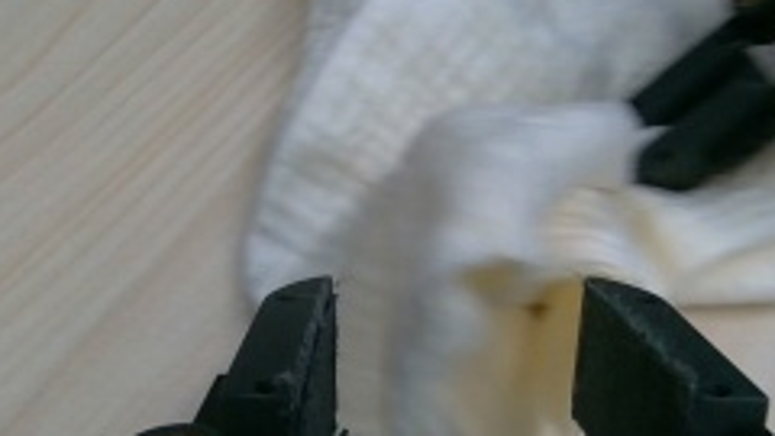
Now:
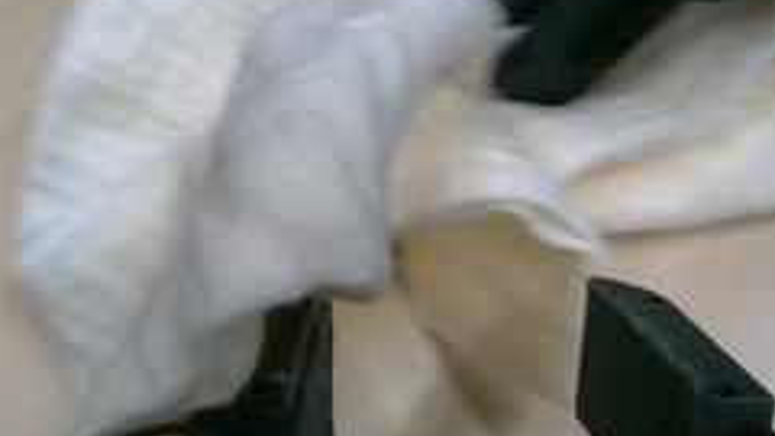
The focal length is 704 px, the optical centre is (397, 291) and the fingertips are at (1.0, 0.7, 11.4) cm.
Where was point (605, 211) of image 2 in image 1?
[723, 286]
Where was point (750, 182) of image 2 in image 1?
out of view
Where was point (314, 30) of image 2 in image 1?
[482, 122]
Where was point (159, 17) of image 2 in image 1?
[371, 99]
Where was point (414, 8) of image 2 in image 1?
[563, 116]
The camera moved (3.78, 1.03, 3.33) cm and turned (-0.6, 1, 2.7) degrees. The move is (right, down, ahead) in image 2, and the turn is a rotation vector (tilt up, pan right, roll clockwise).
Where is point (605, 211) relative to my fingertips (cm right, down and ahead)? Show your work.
Same point in image 1: (723, 286)
Lens distortion: small
Corrected for the turn = (723, 286) rotated by (0.6, -1, -2.7) degrees = (708, 264)
Parallax in x = 708 - 605 = 103 px
Pixels from centre = 708 - 397 = 311 px
Depth = (focal length * move right - pixels from centre * move ahead) / parallax = (704 * 3.78 - 311 * 3.33) / 103 = (2661.12 - 1035.63) / 103 = 1625.49 / 103 = 15.8 cm
Right of the camera = (x - centre x) * depth / focal length = (605 - 397) * 15.8 / 704 = 4.7 cm
Down from the camera = (y - centre y) * depth / focal length = (211 - 291) * 15.8 / 704 = -1.8 cm
Offset = (right, down, depth) - fingertips = (4.7, -1.8, 15.8) - (1.0, 0.7, 11.4) = (3.7, -2.5, 4.4) cm
Is that point where the fingertips would close? no
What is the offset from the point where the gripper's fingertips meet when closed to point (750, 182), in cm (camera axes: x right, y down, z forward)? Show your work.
Same point in image 1: out of view, so can't triangulate
Depth ~ 15.8 cm
Right of the camera = (x - centre x) * depth / focal length = (750 - 397) * 15.8 / 704 = 7.9 cm
Down from the camera = (y - centre y) * depth / focal length = (182 - 291) * 15.8 / 704 = -2.4 cm
Offset = (right, down, depth) - fingertips = (7.9, -2.4, 15.8) - (1.0, 0.7, 11.4) = (6.9, -3.1, 4.4) cm
Is that point where the fingertips would close? no
